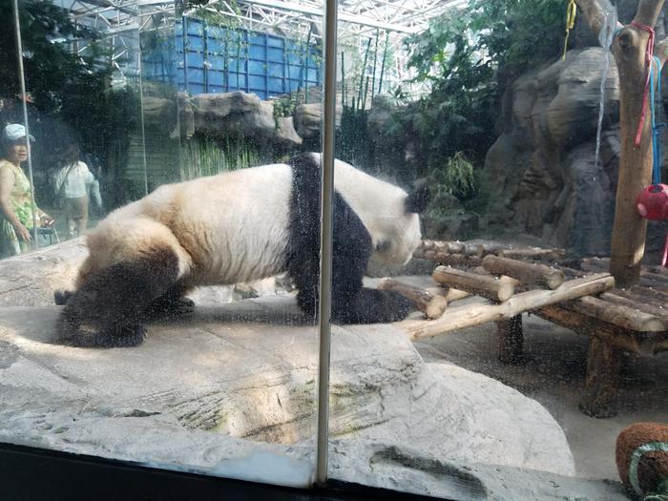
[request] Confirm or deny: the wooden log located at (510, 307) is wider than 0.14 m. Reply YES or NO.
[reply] NO
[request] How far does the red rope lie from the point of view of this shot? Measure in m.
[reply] 2.85 m
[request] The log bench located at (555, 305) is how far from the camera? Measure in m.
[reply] 3.04 m
